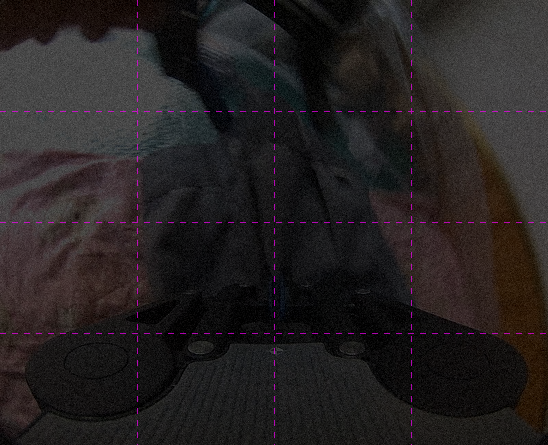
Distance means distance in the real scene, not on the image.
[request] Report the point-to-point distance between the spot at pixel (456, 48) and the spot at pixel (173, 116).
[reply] 73.5 cm
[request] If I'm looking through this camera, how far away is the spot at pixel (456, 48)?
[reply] 45.1 cm
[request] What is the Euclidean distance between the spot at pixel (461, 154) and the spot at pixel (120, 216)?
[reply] 53.1 cm
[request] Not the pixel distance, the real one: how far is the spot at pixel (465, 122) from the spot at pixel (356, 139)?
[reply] 23.0 cm
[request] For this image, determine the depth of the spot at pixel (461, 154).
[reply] 38.5 cm
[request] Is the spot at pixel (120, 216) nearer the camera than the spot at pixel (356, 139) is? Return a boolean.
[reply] true
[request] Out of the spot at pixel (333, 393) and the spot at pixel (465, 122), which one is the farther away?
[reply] the spot at pixel (465, 122)
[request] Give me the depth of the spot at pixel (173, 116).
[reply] 25.6 cm
